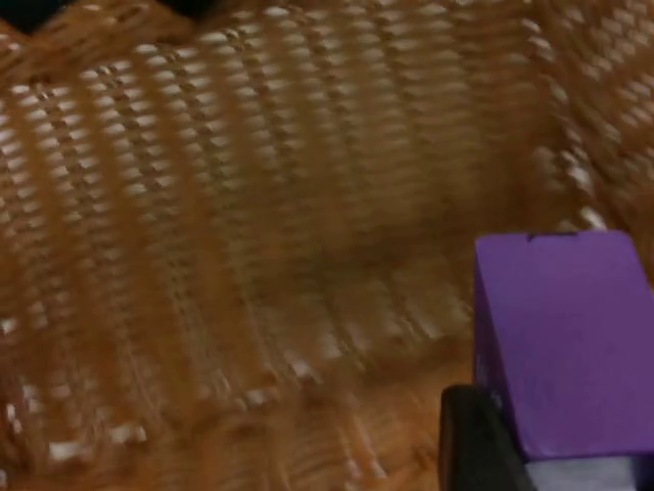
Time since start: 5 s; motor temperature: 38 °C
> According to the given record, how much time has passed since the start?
5 s
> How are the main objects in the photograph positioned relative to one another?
Purple block over woven basket
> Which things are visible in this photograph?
Purple block, woven basket, black gripper part
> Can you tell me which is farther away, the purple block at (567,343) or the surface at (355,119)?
Probably the surface at (355,119).
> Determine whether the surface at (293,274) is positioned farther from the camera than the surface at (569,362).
Yes
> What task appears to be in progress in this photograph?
Moving a block with a gripper
